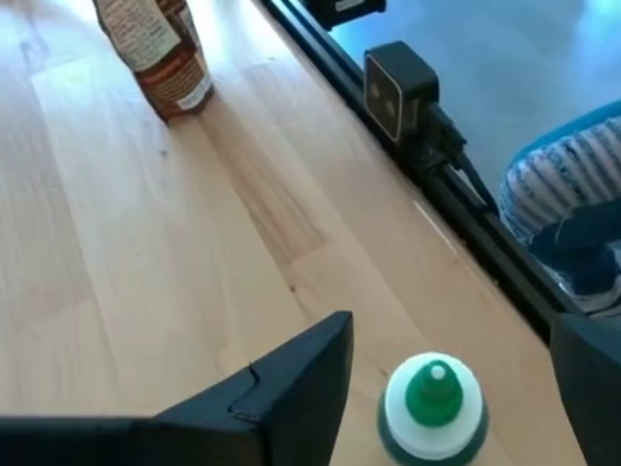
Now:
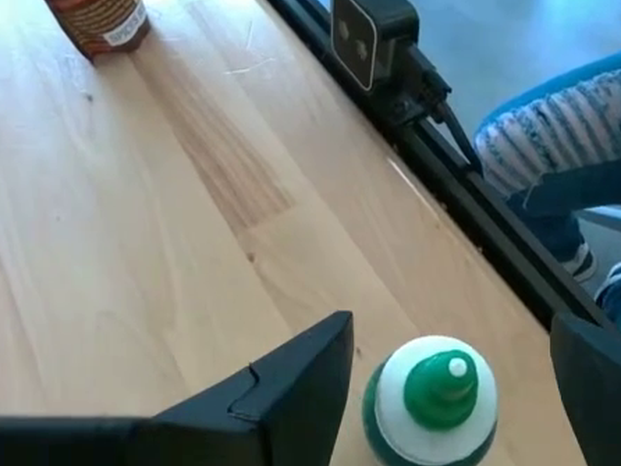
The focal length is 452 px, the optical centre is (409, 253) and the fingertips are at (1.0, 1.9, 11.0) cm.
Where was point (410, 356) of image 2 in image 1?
[410, 367]
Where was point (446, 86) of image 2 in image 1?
[461, 139]
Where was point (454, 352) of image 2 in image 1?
[437, 361]
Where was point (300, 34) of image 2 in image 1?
[339, 92]
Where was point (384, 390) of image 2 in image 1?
[390, 396]
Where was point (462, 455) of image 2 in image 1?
[458, 448]
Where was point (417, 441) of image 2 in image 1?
[418, 438]
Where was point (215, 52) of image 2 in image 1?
[265, 110]
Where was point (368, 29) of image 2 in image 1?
[394, 91]
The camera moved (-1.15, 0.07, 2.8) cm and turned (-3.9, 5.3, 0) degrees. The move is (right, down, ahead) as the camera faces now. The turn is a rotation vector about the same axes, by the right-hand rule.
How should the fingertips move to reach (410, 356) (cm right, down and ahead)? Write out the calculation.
In image 1: (410, 367)
Lens distortion: small
Corrected for the turn = (410, 367) rotated by (3.9, -5.3, 0) degrees = (368, 335)
Disparity in x = 368 − 410 = -42 px
Pixels from centre = 368 − 409 = -41 px
Depth = (focal length × move right − pixels from centre × move ahead) ÷ disparity = (452 × (-1.15) − (-41) × 2.8) ÷ (-42) = (-519.8 − (-114.8)) ÷ (-42) = -405 ÷ (-42) = 9.6 cm
Right of the camera = (x − centre x) × depth ÷ focal length = (410 − 409) × 9.6 ÷ 452 = 0.0 cm
Down from the camera = (y − centre y) × depth ÷ focal length = (356 − 253) × 9.6 ÷ 452 = 2.2 cm
Offset = (right, down, depth) − fingertips = (0.0, 2.2, 9.6) − (1.0, 1.9, 11.0) = (-1.0, 0.3, -1.4) cm
Would the fingertips close on that exact spot? yes
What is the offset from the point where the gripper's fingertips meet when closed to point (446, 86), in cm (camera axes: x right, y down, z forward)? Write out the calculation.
In image 1: (461, 139)
Lens distortion: small
Corrected for the turn = (461, 139) rotated by (3.9, -5.3, 0) degrees = (420, 106)
Disparity in x = 420 − 446 = -26 px
Pixels from centre = 420 − 409 = 11 px
Depth = (focal length × move right − pixels from centre × move ahead) ÷ disparity = (452 × (-1.15) − 11 × 2.8) ÷ (-26) = (-519.8 − 30.8) ÷ (-26) = -550.6 ÷ (-26) = 21.2 cm
Right of the camera = (x − centre x) × depth ÷ focal length = (446 − 409) × 21.2 ÷ 452 = 1.7 cm
Down from the camera = (y − centre y) × depth ÷ focal length = (86 − 253) × 21.2 ÷ 452 = -7.8 cm
Offset = (right, down, depth) − fingertips = (1.7, -7.8, 21.2) − (1.0, 1.9, 11.0) = (0.7, -9.7, 10.2) cm
Would the fingertips close on that exact spot? no
